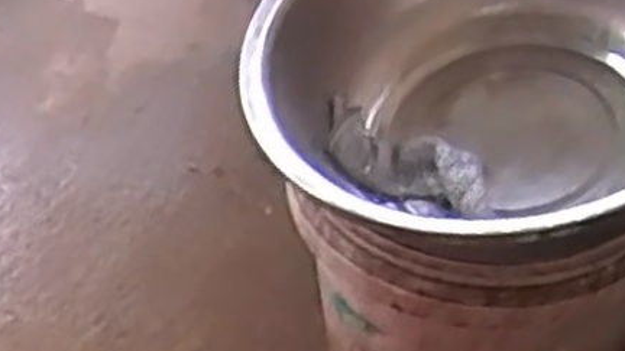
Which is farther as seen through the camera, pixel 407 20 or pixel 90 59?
pixel 90 59

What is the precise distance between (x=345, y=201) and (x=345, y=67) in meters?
0.248

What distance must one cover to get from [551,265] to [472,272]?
5.4 cm

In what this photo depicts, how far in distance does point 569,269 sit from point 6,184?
31.25 inches

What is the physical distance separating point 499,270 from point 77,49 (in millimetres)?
889

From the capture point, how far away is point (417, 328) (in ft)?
2.621

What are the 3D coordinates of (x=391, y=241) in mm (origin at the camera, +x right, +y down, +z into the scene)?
(54, 46, 753)

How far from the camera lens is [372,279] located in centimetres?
76.9

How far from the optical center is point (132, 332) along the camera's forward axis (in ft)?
3.817

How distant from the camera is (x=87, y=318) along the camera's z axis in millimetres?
1188

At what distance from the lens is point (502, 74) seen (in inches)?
36.19

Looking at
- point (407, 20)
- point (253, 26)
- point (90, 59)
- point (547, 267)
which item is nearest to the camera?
point (547, 267)

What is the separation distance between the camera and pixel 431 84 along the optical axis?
3.065ft

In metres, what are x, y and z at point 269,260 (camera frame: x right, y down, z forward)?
(-0.044, 0.090, 1.171)

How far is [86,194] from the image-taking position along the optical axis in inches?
51.12

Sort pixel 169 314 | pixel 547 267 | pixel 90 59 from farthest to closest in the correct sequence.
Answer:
pixel 90 59 → pixel 169 314 → pixel 547 267

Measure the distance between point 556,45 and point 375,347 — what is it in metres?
0.291

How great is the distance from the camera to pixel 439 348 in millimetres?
807

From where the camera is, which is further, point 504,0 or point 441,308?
point 504,0

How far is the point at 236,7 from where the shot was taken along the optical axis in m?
1.491

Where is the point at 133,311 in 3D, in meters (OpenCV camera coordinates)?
(-0.187, 0.143, 1.182)

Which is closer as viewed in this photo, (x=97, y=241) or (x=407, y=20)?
(x=407, y=20)

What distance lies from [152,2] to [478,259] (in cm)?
92.2
